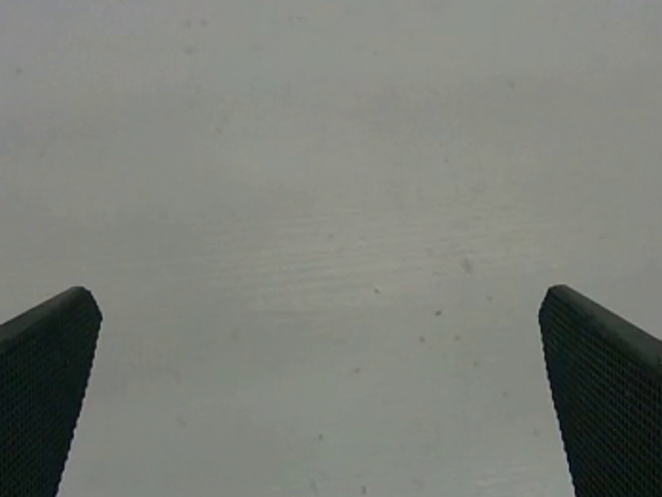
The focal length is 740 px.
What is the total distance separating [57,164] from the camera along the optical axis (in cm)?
36.1

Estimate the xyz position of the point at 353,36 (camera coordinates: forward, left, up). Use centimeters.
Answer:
(39.4, -1.2, 11.4)

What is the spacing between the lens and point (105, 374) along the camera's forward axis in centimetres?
34.7

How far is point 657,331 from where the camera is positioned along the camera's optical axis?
387 mm

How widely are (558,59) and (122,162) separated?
9.55 inches

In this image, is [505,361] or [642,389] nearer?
[642,389]

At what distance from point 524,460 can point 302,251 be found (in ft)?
0.494

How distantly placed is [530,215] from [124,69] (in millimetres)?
223

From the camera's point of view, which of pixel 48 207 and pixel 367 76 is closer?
pixel 48 207

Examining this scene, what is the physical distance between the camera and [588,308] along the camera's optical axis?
0.131 m

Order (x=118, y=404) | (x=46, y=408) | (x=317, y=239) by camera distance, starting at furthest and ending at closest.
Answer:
(x=317, y=239)
(x=118, y=404)
(x=46, y=408)

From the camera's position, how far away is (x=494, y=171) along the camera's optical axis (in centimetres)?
39.1

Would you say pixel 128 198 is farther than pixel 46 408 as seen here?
Yes

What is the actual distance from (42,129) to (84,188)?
3.6 centimetres

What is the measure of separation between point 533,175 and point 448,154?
1.89 inches

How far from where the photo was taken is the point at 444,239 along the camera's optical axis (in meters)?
0.380

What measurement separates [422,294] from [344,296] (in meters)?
0.040

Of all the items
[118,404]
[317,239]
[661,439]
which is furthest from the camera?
[317,239]

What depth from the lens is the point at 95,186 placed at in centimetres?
36.2

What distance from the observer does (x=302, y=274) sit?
0.368 meters

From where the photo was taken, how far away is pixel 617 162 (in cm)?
40.1

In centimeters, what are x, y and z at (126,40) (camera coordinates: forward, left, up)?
(37.6, 10.5, 10.6)

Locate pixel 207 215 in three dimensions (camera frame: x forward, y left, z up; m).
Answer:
(0.366, 0.061, 0.017)
